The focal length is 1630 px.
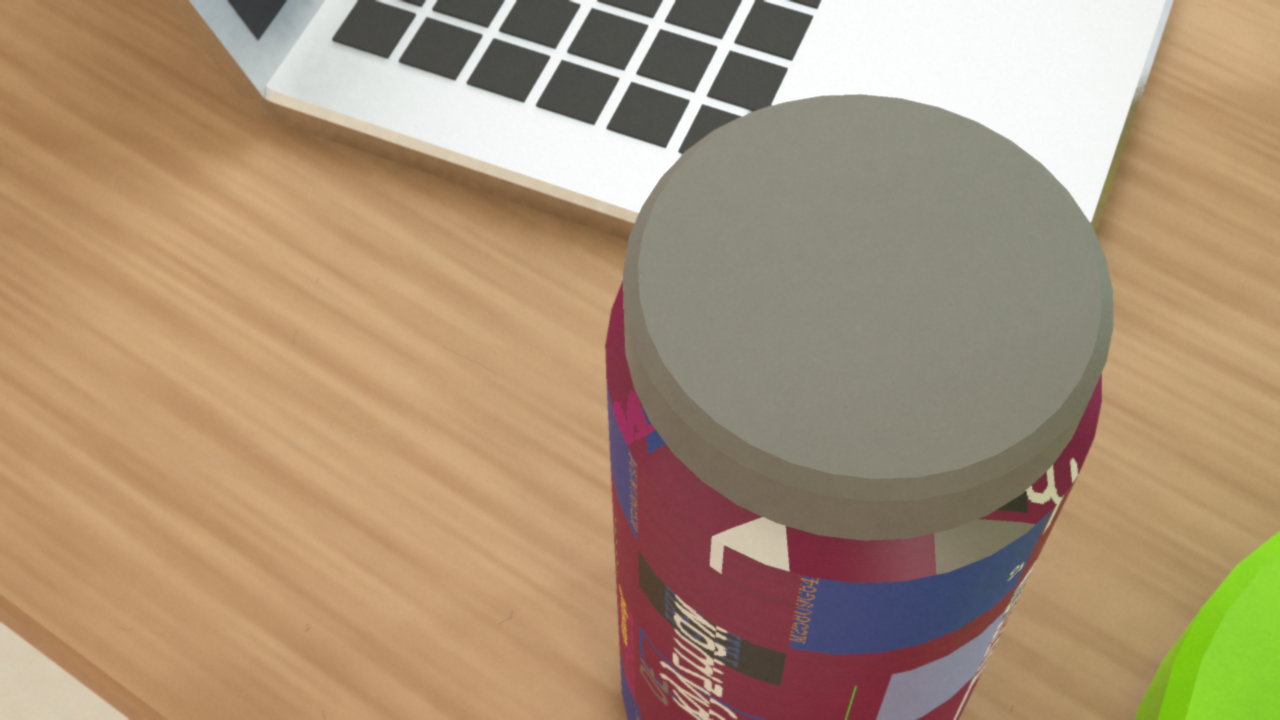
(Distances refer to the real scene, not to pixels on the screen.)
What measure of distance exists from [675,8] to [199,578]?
185mm

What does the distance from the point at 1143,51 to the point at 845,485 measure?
0.845 ft

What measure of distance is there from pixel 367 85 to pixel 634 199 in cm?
7.6

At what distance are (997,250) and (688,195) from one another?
0.134 feet

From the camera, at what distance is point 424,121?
0.401 meters

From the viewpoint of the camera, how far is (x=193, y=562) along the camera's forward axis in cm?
35.3

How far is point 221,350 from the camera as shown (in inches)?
15.01

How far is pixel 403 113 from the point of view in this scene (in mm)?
403

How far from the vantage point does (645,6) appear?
0.419 metres

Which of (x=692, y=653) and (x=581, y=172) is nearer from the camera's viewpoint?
(x=692, y=653)

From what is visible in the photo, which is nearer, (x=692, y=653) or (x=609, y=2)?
(x=692, y=653)

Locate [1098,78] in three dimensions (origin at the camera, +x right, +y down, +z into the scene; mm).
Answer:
(115, -70, 407)

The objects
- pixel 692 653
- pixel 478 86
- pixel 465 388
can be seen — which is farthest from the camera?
pixel 478 86

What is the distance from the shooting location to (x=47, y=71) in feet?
1.399

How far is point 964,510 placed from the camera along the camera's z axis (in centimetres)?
20.1

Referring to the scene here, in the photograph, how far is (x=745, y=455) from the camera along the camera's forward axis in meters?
0.197

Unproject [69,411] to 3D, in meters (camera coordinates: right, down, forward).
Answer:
(-0.131, 0.012, 0.373)

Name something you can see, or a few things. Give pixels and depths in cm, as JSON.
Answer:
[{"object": "jar", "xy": [843, 410], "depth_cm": 19.9}]
